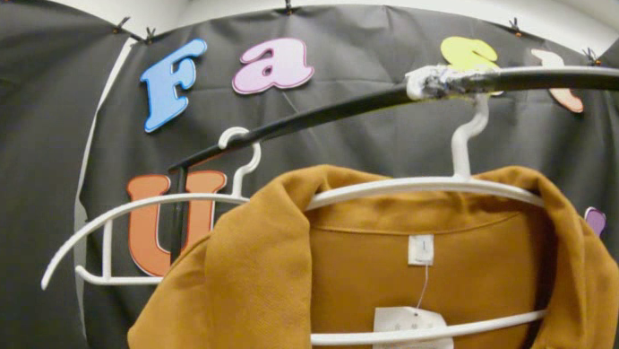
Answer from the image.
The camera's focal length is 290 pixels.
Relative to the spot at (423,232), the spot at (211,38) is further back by 641 millimetres.
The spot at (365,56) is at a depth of 699 millimetres.
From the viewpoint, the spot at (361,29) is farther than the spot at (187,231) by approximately 121 millimetres.
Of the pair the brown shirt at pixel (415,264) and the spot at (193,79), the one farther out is the spot at (193,79).
